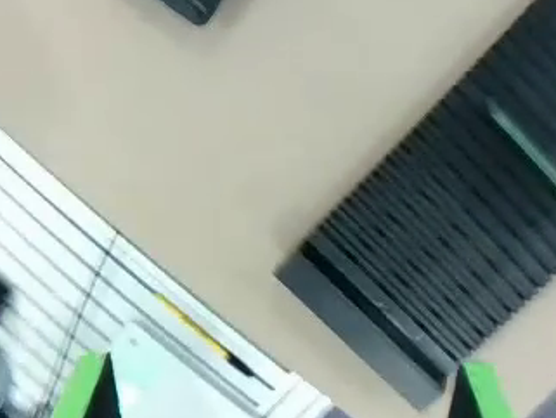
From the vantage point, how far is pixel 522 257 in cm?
49.9

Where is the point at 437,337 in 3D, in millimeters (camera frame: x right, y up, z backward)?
(138, -111, -517)

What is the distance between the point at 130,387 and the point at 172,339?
0.264 feet

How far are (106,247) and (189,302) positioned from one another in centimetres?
11.7

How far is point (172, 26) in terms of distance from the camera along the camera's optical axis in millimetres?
520

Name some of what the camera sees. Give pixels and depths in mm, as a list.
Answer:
- BCB [549, 167]: 478 mm
- rack [484, 233]: 500 mm

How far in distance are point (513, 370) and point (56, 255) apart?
52.9cm

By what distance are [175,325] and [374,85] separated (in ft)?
1.22

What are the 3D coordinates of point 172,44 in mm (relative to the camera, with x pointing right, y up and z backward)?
(-92, 143, -522)

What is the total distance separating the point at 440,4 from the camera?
49.2 cm

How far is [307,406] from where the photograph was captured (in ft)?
2.35

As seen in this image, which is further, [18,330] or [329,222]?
[18,330]

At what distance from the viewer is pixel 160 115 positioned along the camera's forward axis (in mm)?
534

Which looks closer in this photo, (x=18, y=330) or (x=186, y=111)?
(x=186, y=111)

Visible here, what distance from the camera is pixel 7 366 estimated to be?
0.75 metres

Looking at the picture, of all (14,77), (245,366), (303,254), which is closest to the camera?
(303,254)

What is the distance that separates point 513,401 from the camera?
54.2 cm

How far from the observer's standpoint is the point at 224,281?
0.55 m
